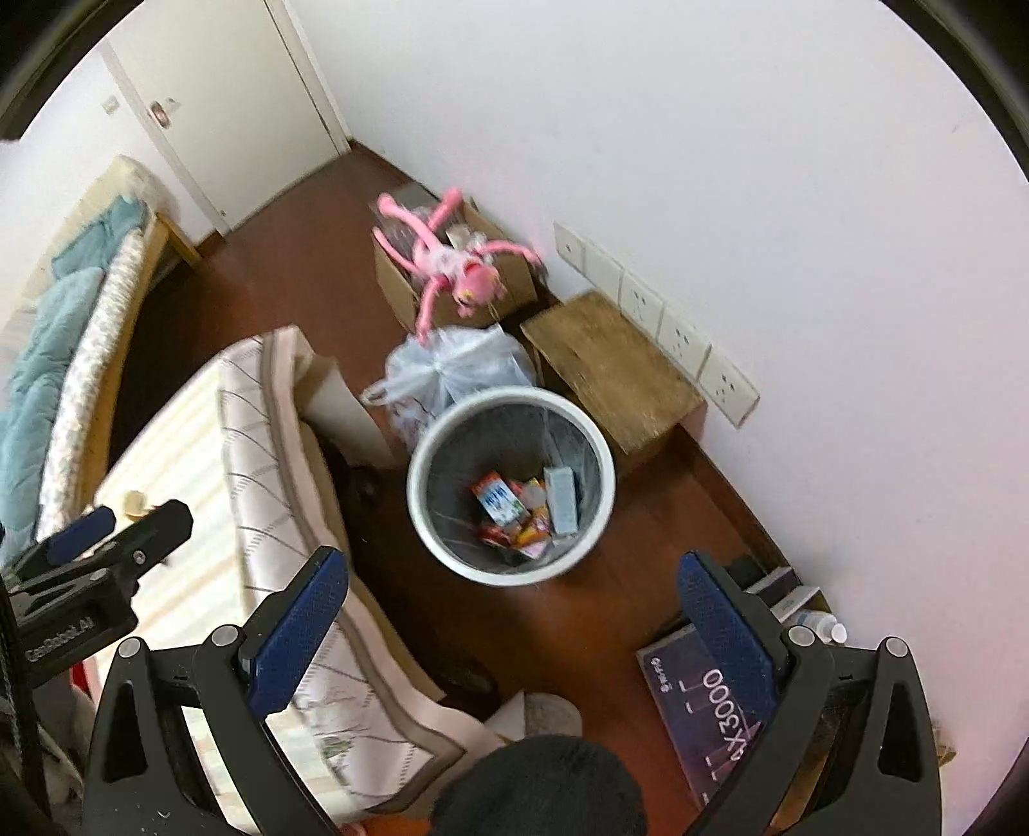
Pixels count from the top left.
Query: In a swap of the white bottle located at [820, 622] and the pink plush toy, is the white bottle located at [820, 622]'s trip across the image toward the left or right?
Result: Left
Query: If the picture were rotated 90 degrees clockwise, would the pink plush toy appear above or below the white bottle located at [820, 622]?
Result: Above
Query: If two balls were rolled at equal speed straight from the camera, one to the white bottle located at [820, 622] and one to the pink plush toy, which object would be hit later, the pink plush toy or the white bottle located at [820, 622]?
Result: The pink plush toy
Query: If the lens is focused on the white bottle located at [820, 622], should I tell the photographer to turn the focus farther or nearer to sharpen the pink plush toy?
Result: Farther
